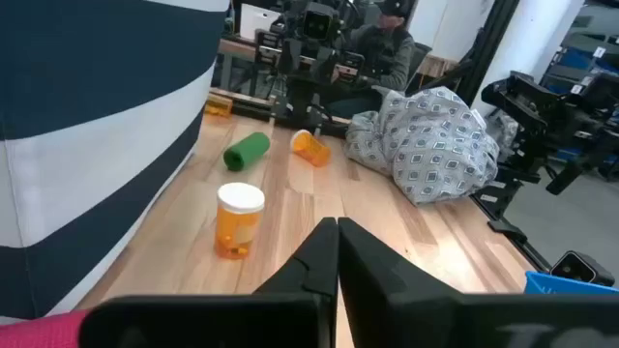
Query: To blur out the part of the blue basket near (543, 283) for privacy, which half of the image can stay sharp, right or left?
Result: left
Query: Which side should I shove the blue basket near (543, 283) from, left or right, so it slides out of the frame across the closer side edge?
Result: left
